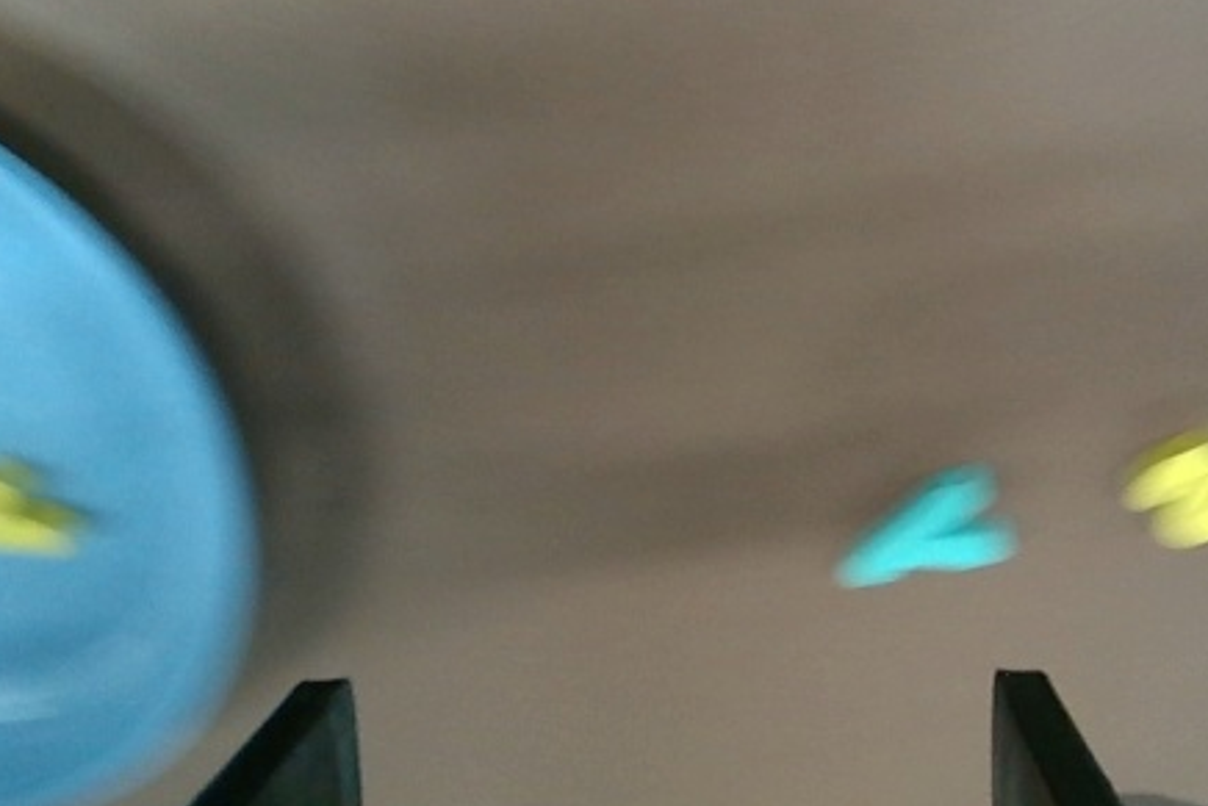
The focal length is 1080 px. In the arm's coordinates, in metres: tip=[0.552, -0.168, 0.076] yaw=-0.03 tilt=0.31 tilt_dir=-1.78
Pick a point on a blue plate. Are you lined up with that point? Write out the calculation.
Blue plate: pixel (54, 491)
Spot straight below the gripper: (721, 427)
Offset right in the picture ≈ -0.156 m
Offset up in the picture ≈ -0.015 m
Picture right, in the arm's axes = (cos(yaw), sin(yaw)) = (cos(-0.03), sin(-0.03)) = (1.000, -0.030)
Picture up, in the arm's axes = (-sin(yaw), cos(yaw)) = (0.030, 1.000)
Move = offset right × picture right + offset up × picture up = -0.156 × (1.000, -0.030) + (-0.015) × (0.030, 1.000) = (-0.156, -0.010) m
New position = tip + move = (0.552, -0.168) + (-0.156, -0.010) = (0.396, -0.178) m
Distance to move = √((-0.156)² + (-0.010)²) = 0.156 m
Lined up (within 0.02 m)? 0.156 ≥ 0.02, so no
